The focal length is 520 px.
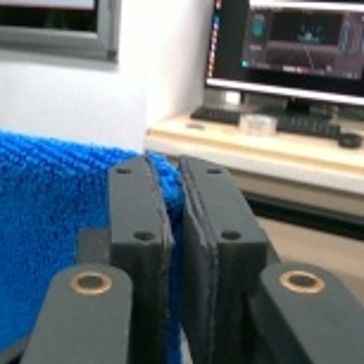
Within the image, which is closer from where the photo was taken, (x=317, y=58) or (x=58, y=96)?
(x=58, y=96)

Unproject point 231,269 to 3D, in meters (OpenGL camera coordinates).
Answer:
(0.007, -0.013, -0.081)

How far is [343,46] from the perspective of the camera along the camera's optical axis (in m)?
1.619

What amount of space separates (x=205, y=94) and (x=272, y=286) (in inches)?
70.86

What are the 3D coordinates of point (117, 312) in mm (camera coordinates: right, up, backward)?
(-8, -16, -65)

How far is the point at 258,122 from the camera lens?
1474 mm

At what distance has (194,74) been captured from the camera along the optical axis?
5.609ft

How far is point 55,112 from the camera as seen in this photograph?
1.524 meters

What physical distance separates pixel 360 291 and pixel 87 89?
90.3 centimetres

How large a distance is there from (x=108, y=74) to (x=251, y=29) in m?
0.552

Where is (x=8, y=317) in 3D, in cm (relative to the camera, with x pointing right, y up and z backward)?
(-5.6, -4.4, -16.2)

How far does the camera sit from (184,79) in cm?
164.3

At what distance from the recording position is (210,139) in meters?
1.391

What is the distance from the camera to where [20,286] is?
15.8cm

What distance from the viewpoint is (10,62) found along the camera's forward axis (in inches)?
60.74

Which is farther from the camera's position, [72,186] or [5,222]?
[5,222]

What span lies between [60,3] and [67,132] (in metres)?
0.372

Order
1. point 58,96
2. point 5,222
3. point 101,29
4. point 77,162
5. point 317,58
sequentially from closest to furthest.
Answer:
point 77,162
point 5,222
point 101,29
point 58,96
point 317,58

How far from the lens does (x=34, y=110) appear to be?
1.553 metres

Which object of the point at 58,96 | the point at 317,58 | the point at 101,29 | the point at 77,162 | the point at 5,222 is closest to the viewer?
the point at 77,162

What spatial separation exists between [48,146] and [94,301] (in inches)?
3.36

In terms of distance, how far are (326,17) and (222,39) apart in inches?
13.14

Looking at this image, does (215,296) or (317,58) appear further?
(317,58)
